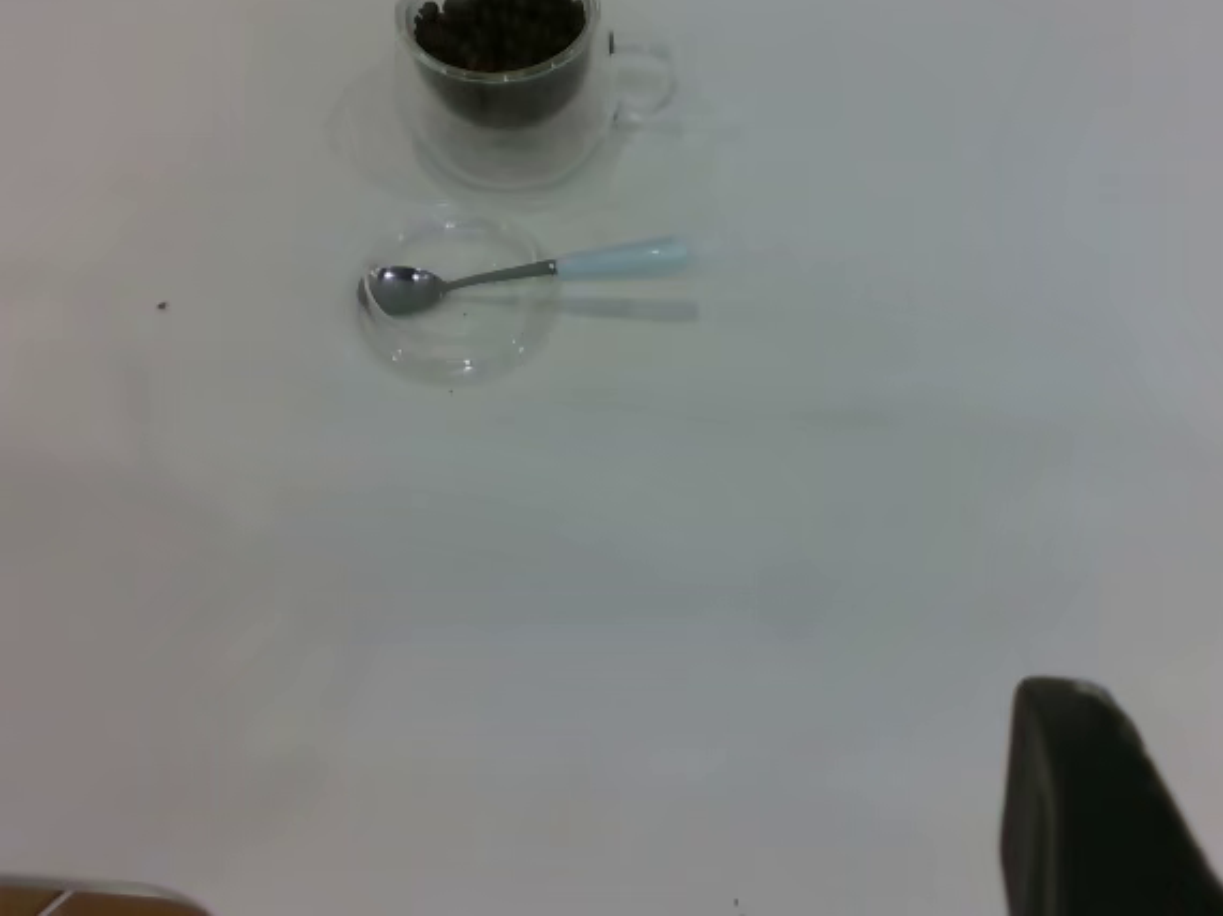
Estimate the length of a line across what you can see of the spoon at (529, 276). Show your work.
Physical size ≈ 14.7 cm
Endpoints: (358, 295), (687, 260)
Apparent size = sqrt((687 - 358)^2 + (295 - 260)^2) = 331 px
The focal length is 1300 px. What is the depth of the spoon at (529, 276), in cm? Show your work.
Depth = focal length * physical size / apparent size = 1300 * 14.7 / 331 = 57.7 cm
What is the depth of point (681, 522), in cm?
52.6
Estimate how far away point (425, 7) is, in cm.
59.4
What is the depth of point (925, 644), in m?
0.500
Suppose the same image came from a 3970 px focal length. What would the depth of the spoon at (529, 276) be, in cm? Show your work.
Depth = focal length * physical size / apparent size = 3970 * 14.7 / 331 = 176.3 cm
